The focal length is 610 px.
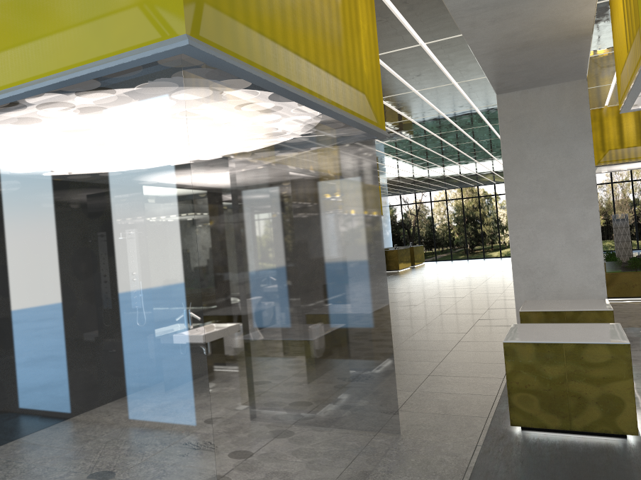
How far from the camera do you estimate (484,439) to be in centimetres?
799

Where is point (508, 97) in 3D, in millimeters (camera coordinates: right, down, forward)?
(3811, -3004, 13904)

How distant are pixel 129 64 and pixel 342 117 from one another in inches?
121

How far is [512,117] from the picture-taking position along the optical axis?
13885 millimetres

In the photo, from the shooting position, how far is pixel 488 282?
30065mm

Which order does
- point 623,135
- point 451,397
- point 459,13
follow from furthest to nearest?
point 623,135, point 451,397, point 459,13

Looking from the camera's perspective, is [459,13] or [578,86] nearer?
[459,13]

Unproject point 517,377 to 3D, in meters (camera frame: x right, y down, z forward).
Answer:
(2.34, 1.70, 8.14)

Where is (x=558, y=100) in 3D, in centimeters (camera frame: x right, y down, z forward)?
(466, -283, 1360)

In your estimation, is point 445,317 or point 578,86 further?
point 445,317

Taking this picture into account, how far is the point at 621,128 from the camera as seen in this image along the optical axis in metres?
20.5

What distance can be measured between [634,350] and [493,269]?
26.3m

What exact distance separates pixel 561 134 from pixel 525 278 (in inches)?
119

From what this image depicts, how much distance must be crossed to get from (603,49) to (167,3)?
39.1 ft

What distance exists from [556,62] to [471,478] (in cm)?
795

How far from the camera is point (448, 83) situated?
14.7 meters

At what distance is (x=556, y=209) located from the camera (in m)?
13.7

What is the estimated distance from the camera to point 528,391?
8.10 metres

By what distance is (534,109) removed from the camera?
45.1 ft

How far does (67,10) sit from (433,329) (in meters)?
14.3

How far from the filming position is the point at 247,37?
14.9ft

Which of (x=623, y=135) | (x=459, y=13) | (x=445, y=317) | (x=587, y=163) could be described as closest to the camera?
(x=459, y=13)
